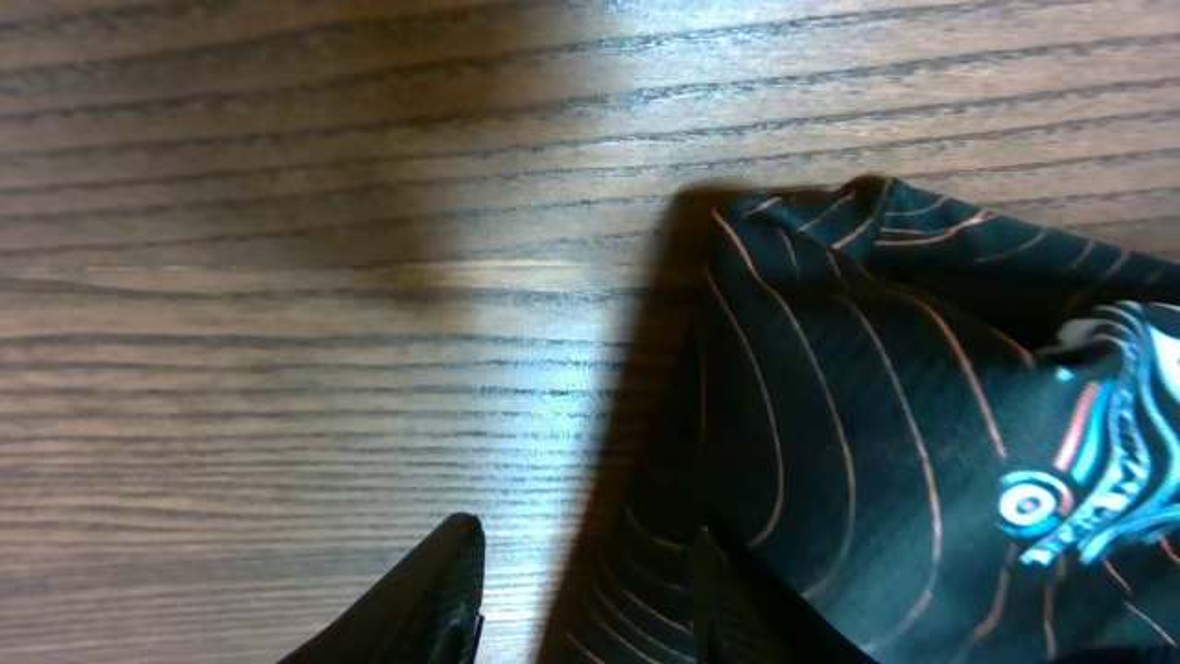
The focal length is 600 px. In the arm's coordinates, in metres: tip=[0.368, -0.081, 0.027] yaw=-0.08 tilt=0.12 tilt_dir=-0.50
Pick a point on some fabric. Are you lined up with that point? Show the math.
Fabric: pixel (919, 434)
Where the gripper would land: (570, 410)
Gap right in the image ≈ 0.048 m
Gap up in the image ≈ 0.021 m (measured parallel to the ground, though from here the point appears below the landing spot)
Image right, in the arm's axes = (cos(yaw), sin(yaw)) = (cos(-0.08), sin(-0.08)) = (0.997, -0.080)
Image up, in the arm's axes = (-sin(yaw), cos(yaw)) = (0.080, 0.997)
Move = gap right × image right + gap up × image up = 0.048 × (0.997, -0.080) + 0.021 × (0.080, 0.997) = (0.050, 0.017) m
Target = tip + move = (0.368, -0.081) + (0.050, 0.017) = (0.418, -0.064) m
Length of the move = √(0.050² + 0.017²) = 0.053 m
Lined up (within 0.02 m)? 0.053 ≥ 0.02, so no
